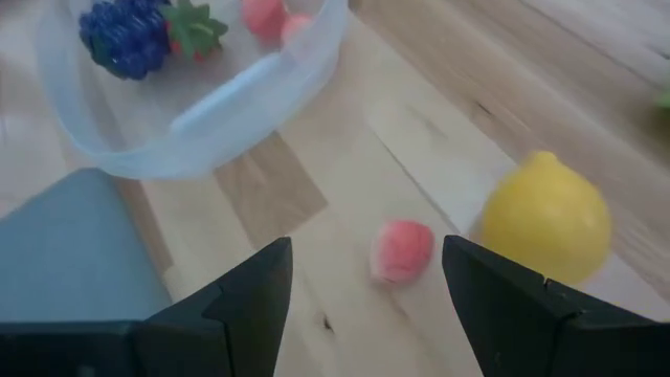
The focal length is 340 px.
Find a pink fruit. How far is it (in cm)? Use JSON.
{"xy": [403, 244], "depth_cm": 14.3}
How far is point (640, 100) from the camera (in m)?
0.165
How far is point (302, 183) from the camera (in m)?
0.189
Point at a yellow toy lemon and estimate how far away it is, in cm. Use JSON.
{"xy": [545, 219], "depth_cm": 12.0}
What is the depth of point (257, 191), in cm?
19.4
